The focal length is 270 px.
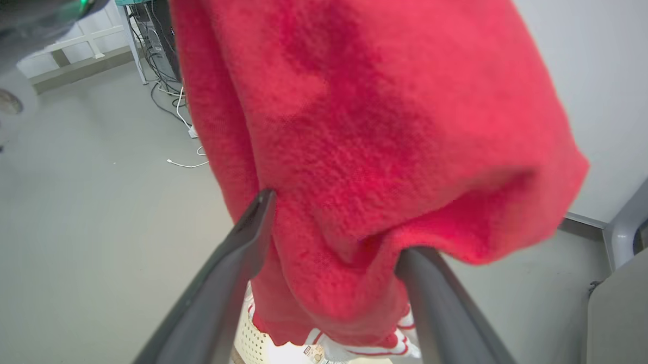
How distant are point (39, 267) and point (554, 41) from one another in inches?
52.59

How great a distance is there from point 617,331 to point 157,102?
187.4cm

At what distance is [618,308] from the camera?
0.331m

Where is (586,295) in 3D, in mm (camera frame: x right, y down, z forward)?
(566, 244, 530)

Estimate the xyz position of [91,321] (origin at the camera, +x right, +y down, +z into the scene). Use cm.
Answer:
(-53.3, 32.1, 58.6)

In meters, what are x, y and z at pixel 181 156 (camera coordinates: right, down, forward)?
(-0.566, -0.100, 1.060)

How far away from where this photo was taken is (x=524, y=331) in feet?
1.619

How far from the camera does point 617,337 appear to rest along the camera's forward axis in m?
0.306

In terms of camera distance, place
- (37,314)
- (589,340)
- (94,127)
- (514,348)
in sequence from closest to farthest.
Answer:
(589,340) < (514,348) < (37,314) < (94,127)

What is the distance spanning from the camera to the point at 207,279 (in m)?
0.062

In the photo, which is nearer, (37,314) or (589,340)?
(589,340)

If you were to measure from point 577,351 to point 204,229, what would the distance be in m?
0.898

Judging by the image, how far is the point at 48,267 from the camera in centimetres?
71.5

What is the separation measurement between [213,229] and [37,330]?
1.472 feet

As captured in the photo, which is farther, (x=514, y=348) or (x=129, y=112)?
(x=129, y=112)

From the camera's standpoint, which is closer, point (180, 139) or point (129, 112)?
point (180, 139)

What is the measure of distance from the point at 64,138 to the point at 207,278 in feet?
5.881

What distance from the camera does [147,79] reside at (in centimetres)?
175.5

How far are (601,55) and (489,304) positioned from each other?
0.508 meters

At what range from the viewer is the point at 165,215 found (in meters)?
0.825

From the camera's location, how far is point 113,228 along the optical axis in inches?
31.79

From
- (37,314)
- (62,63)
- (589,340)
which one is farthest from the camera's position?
(62,63)

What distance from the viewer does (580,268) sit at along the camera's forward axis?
1.885 feet
